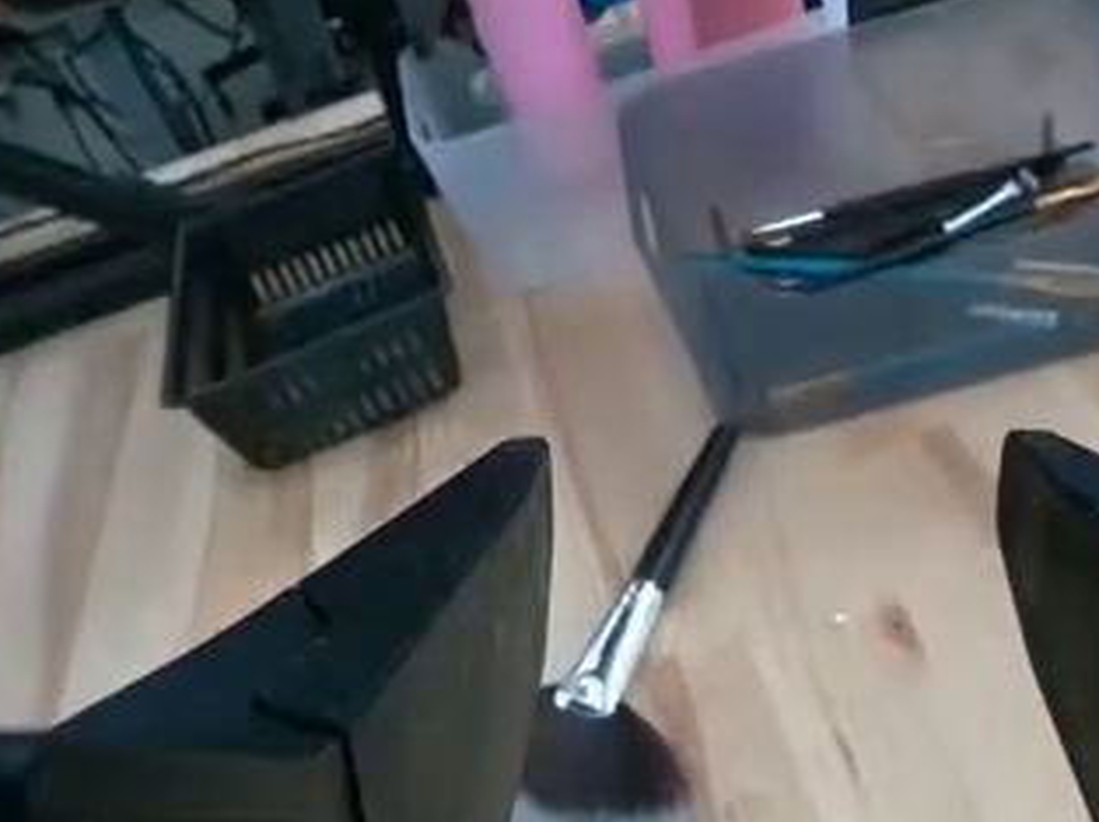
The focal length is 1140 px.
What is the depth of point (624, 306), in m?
0.482
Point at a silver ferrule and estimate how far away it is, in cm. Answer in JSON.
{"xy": [600, 680], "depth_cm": 32.4}
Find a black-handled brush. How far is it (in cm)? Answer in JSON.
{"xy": [607, 781], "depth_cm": 30.0}
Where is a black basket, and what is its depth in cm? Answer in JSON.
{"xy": [313, 260], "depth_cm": 55.3}
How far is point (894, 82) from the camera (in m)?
0.474
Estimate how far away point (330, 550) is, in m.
0.405
